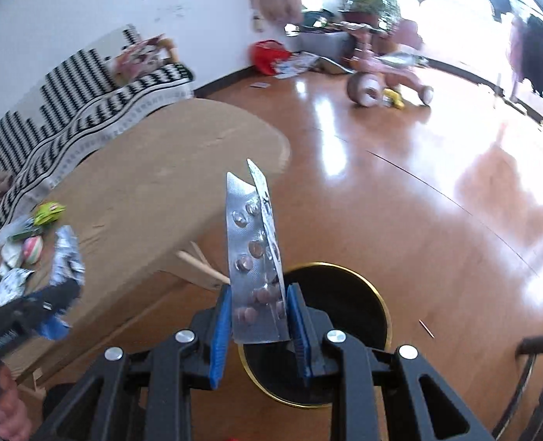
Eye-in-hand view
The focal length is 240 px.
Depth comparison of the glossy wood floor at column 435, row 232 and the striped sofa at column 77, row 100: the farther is the striped sofa.
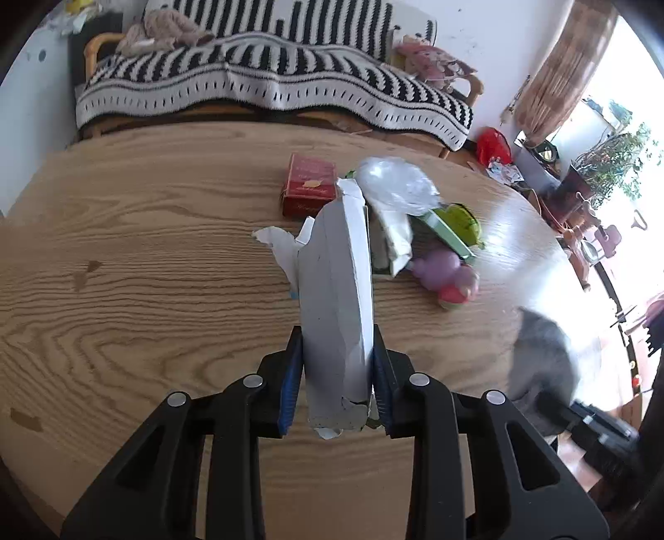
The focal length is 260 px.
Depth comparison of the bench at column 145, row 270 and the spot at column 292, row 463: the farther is the bench at column 145, row 270.
